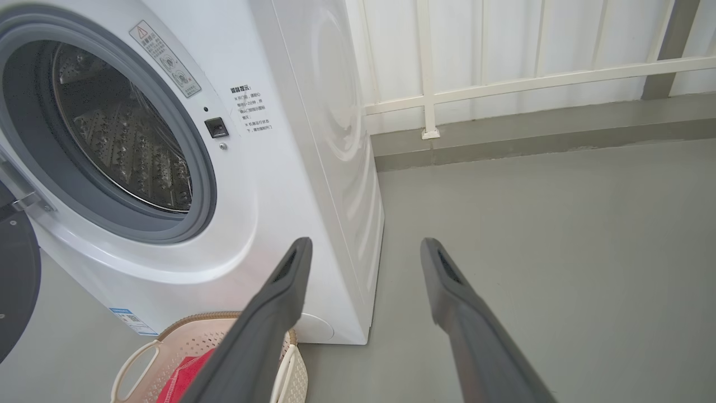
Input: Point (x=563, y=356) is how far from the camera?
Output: About 0.447 m
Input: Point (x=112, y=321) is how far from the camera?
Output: About 0.749 m
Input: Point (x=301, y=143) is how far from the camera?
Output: About 0.318 m
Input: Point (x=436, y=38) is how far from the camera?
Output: About 0.998 m
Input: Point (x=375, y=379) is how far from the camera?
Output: About 0.484 m
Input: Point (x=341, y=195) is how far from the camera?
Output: About 0.445 m
